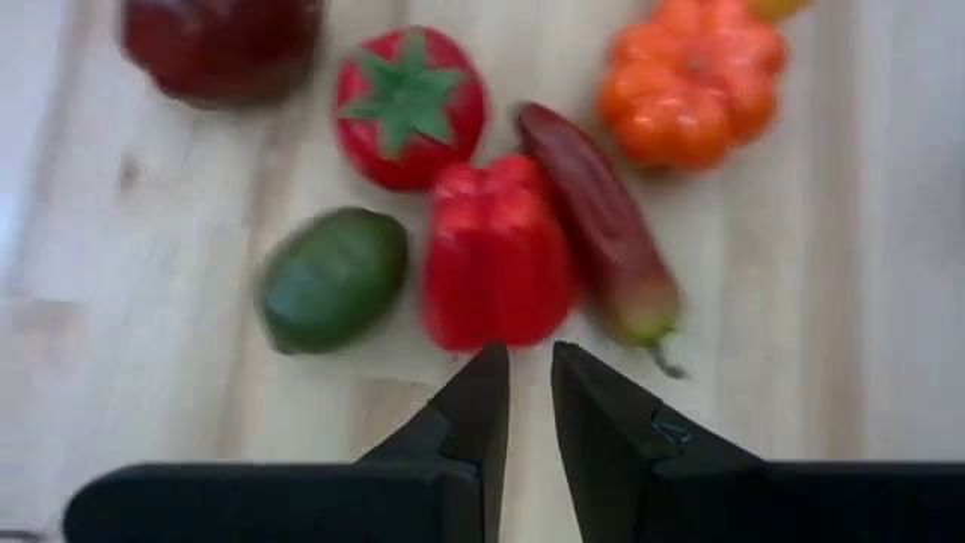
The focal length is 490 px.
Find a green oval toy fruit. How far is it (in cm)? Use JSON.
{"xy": [333, 279], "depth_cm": 19.5}
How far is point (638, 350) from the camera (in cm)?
24.3
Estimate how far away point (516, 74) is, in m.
0.26
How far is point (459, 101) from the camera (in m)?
0.19
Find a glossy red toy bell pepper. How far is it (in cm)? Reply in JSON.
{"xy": [501, 278], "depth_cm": 17.9}
